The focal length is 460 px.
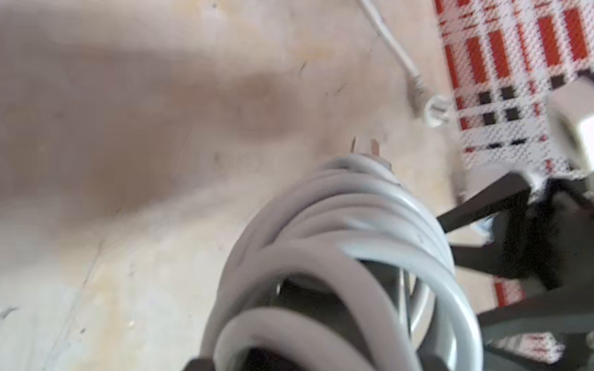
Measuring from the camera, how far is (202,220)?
26.0cm

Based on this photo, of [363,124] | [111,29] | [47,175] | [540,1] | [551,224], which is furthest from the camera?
[540,1]

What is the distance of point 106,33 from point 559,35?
0.62m

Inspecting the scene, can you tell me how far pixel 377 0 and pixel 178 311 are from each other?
0.37 m

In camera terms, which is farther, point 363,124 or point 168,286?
point 363,124

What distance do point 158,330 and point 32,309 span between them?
61 mm

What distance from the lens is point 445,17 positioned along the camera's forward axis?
70.0 centimetres

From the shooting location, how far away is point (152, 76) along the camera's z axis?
0.24 meters

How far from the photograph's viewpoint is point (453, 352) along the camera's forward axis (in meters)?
0.12

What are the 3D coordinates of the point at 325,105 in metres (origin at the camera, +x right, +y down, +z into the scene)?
(0.024, -0.063, 0.373)

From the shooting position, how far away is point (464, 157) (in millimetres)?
660

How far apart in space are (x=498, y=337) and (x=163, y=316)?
15.9cm

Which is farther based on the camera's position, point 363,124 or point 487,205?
point 363,124

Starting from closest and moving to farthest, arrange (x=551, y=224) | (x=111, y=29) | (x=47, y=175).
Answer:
1. (x=47, y=175)
2. (x=111, y=29)
3. (x=551, y=224)

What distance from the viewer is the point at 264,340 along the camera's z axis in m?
0.09

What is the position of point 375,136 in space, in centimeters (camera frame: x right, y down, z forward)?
(7.6, -4.6, 44.0)

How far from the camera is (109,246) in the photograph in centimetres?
21.6

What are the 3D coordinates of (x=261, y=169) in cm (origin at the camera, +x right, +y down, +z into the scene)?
(-2.2, -1.1, 30.3)

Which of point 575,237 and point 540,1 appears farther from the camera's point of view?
point 540,1

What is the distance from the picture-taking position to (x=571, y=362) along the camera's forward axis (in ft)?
0.76

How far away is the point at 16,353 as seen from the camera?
184mm

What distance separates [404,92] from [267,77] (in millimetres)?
243

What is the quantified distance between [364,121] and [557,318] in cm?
24.5
